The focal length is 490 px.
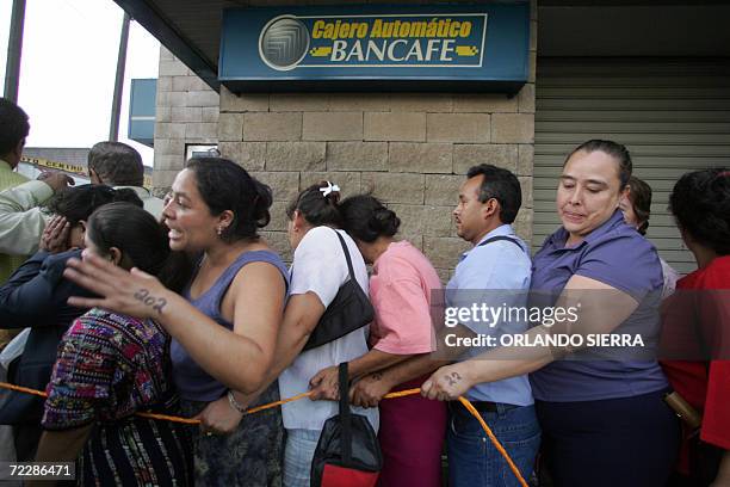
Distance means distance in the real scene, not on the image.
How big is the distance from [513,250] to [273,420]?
109cm

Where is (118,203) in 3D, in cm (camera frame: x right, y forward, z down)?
(-85, 170, -14)

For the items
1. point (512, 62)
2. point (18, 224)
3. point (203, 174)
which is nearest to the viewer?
point (203, 174)

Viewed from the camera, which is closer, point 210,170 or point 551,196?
point 210,170

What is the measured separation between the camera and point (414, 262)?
1.96 metres

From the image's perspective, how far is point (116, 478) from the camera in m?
1.54

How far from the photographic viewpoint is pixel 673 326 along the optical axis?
1.70 metres

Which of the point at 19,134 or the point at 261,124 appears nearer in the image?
the point at 19,134

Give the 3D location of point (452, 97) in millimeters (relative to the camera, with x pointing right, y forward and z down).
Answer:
(642, 3596, -1069)

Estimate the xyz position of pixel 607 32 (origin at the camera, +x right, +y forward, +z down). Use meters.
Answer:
(2.07, 4.19, -1.80)

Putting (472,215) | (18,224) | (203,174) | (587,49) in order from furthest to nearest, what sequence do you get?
1. (587,49)
2. (18,224)
3. (472,215)
4. (203,174)

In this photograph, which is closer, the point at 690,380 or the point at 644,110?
the point at 690,380

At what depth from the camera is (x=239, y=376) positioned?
4.18ft

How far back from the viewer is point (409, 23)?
11.3 feet

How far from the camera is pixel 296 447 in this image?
1.74 meters

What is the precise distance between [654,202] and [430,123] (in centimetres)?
247

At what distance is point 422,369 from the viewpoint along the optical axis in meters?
1.87

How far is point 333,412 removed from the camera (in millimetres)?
1753

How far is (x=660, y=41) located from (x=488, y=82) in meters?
2.06

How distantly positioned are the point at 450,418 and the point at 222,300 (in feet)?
3.45

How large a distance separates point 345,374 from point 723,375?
1.18 meters

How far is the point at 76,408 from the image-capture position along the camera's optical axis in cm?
145

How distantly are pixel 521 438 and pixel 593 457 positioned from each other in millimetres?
239
